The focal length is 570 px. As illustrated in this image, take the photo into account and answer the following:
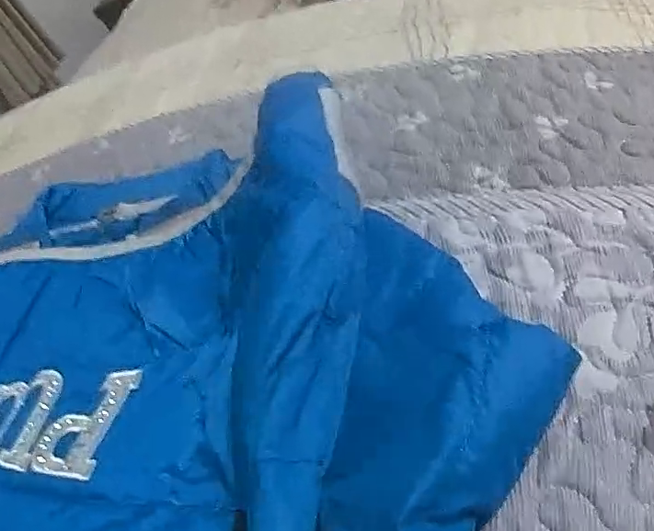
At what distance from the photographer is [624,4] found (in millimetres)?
399

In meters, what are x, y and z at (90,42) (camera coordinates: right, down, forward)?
(-1.078, -1.117, 2.394)

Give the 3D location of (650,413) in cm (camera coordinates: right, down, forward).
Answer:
(12.8, 5.1, 19.0)

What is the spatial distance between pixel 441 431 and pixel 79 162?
431mm

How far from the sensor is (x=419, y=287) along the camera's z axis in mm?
224

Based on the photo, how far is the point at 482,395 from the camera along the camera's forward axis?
0.169 metres

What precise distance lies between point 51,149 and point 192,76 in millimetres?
167

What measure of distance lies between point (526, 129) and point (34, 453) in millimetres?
309

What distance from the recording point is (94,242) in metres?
0.339

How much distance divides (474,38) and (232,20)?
4.191 feet

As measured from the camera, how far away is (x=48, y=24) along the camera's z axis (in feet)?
6.965

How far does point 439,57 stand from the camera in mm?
398

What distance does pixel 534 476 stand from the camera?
18.9 cm

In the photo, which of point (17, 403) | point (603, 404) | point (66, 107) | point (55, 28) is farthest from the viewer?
point (55, 28)

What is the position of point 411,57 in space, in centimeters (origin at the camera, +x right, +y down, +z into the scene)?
(6.6, -16.1, 41.1)

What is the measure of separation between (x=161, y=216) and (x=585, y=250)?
23.0cm

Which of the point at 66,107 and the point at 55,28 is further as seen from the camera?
the point at 55,28

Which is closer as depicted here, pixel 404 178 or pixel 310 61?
pixel 404 178

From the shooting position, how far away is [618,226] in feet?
0.823

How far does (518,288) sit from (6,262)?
0.302 meters

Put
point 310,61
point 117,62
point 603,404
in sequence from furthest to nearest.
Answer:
point 117,62, point 310,61, point 603,404

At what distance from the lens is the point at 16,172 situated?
20.94 inches
